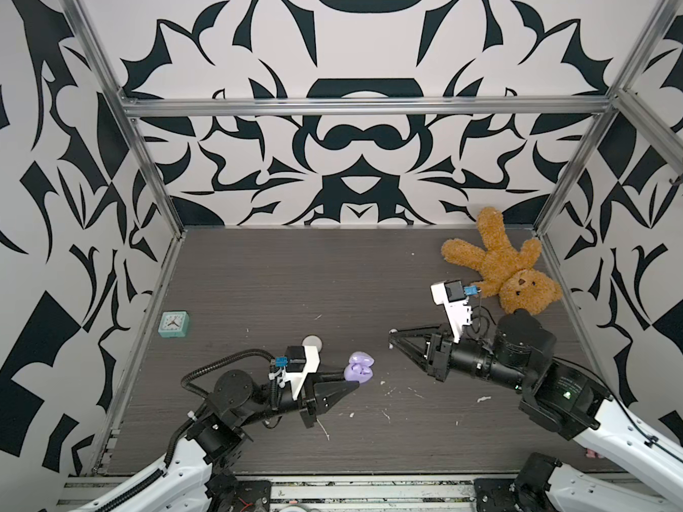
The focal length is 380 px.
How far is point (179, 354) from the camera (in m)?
0.97
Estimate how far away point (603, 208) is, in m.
1.01
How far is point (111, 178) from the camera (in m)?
0.95
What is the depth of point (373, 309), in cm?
104.9
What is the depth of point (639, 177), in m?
0.89
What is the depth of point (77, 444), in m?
0.81
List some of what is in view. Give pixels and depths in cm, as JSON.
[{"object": "small teal square clock", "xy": [175, 323], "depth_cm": 99.0}]
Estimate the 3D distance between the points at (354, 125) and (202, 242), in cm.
61.1
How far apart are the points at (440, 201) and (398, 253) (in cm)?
22.1
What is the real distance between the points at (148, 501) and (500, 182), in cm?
113.5
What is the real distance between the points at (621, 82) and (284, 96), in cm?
80.0
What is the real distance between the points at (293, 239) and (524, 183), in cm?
73.1
